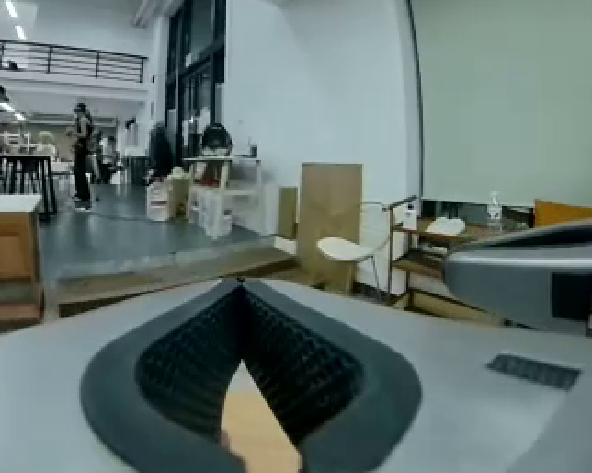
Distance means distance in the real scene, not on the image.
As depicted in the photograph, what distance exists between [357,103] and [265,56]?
52.73 inches

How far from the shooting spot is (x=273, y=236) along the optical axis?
2.73 meters

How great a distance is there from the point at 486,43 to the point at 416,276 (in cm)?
156.9

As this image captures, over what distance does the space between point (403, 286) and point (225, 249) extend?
138.4cm

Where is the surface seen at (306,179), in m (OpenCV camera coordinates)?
(0.095, -0.488, 2.425)

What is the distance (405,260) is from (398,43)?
4.667 feet

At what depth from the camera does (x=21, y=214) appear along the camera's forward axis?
1002 mm

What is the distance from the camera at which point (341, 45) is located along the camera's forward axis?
1900mm

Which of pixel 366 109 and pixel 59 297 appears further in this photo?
pixel 366 109

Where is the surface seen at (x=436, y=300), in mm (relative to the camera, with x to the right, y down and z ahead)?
(882, 433, 1799)

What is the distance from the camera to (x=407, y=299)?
190.8 cm

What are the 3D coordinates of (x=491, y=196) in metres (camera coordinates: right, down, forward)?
(0.942, -0.137, 1.256)

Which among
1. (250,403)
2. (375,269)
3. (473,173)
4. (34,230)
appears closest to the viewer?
(250,403)

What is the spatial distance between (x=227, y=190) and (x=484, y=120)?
6.608 ft

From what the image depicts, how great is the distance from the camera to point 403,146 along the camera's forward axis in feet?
5.86

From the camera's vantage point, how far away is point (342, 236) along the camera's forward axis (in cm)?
224.1

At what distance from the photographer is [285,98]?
2.45 metres

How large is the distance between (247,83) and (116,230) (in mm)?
2184

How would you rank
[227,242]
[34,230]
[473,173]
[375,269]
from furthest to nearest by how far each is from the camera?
1. [227,242]
2. [375,269]
3. [473,173]
4. [34,230]

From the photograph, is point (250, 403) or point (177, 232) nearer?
point (250, 403)

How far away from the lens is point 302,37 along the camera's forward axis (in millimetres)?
2137

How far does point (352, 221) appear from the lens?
217.3 centimetres

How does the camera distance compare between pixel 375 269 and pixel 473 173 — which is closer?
pixel 473 173
